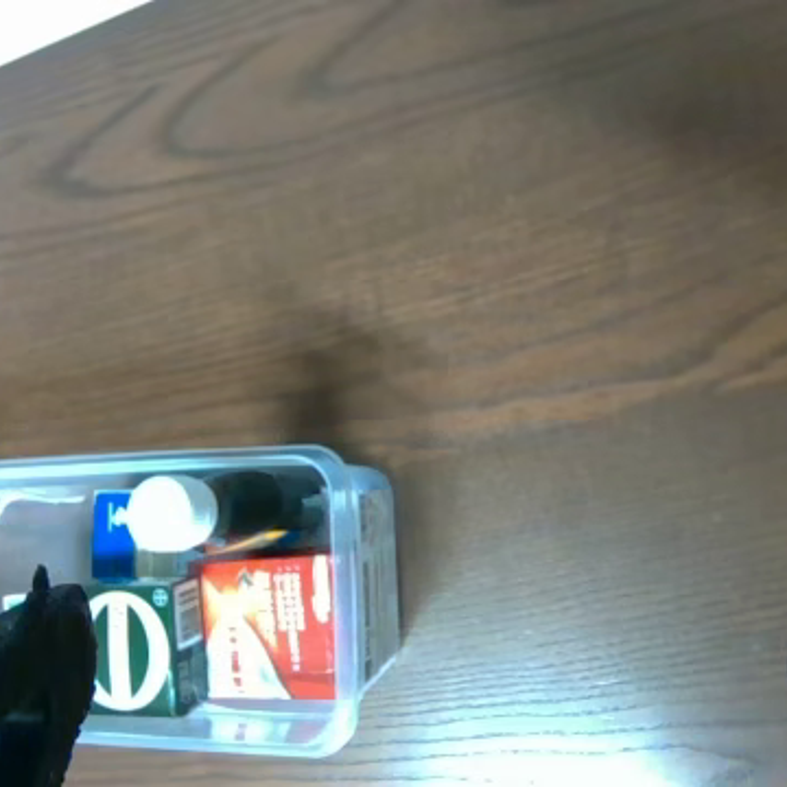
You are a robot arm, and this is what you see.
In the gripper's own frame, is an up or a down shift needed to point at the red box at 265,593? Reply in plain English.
To aim directly at the red box at 265,593, the end effector must shift, in its own frame, down.
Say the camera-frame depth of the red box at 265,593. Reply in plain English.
It's roughly 33.9 cm from the lens.
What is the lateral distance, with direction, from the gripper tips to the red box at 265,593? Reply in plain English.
Roughly 8.6 cm left for the red box at 265,593.
